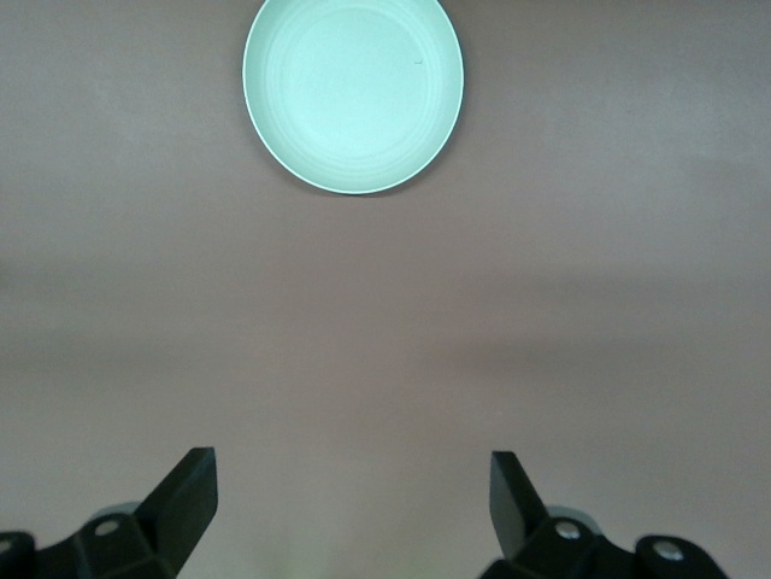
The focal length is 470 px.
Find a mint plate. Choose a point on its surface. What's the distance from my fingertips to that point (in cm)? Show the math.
Where the fingertips would meet: at (357, 461), depth ≈ 16.4 cm
Mint plate: at (353, 91), depth ≈ 49.8 cm
Ahead = object depth - fingertip depth = 49.8 - 16.4 = 33.4 cm
Right of the fingertips ≈ -2.7 cm
Down from the fingertips ≈ -27.4 cm
Distance = sqrt(ahead^2 + right^2 + down^2) = sqrt(33.4^2 + (-2.7)^2 + (-27.4)^2) = 43.3 cm
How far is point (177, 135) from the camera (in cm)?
50.7
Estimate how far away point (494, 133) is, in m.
0.513
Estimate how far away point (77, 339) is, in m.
0.560
